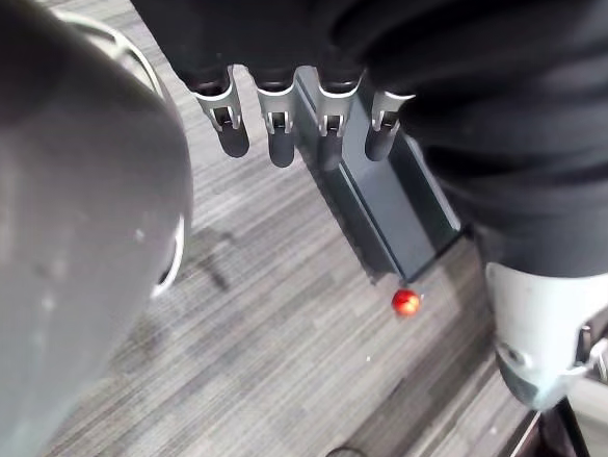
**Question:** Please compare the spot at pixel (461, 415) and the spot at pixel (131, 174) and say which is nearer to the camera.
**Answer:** The spot at pixel (131, 174)

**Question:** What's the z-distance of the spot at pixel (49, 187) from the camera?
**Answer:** 3.6 inches

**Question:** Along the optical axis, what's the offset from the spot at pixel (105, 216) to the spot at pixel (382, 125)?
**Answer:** 1.5 inches

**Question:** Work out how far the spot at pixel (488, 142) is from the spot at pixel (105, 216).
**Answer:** 4.3 inches

